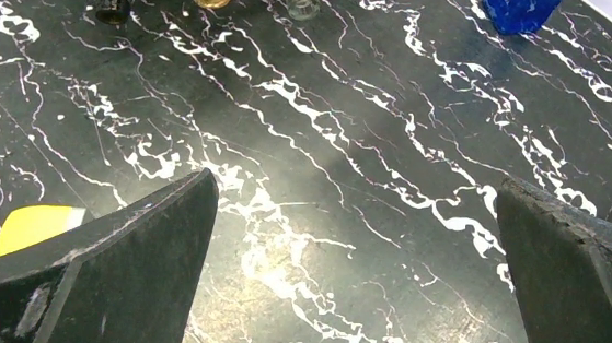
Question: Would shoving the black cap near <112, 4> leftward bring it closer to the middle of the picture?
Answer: no

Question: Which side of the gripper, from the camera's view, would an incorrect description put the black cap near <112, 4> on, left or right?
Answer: right

